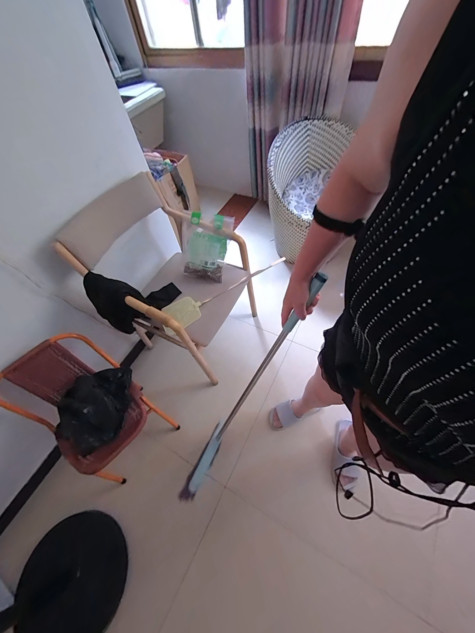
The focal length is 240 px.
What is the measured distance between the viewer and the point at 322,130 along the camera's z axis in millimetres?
1459

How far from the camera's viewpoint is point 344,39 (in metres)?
1.202

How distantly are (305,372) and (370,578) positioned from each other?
791 millimetres

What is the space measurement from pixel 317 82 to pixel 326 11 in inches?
9.59

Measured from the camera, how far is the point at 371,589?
2.794ft

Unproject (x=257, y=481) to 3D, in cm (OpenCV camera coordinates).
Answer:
(9.6, 75.7, 109.8)

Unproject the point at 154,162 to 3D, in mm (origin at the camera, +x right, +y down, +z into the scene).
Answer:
(-447, -835, 1298)

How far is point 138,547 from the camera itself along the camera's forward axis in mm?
1037

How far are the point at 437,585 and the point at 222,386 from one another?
1.087 meters

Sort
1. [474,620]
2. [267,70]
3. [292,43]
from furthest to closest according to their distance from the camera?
[267,70]
[292,43]
[474,620]

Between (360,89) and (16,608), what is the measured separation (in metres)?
2.616

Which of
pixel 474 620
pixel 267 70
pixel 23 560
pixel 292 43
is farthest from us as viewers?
pixel 267 70

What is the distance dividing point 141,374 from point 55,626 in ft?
3.002

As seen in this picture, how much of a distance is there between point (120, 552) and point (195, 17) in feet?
11.096

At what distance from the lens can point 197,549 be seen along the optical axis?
3.244ft

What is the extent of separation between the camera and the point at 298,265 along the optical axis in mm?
494

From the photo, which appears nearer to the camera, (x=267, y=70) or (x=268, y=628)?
(x=268, y=628)

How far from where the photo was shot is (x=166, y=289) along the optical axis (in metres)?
1.143

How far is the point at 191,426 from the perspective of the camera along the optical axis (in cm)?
123.8

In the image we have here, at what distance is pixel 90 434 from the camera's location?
87.2 centimetres

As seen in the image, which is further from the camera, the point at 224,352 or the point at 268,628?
the point at 224,352

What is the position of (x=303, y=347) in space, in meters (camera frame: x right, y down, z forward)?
(0.372, 0.173, 1.324)

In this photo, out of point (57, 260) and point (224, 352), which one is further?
point (224, 352)
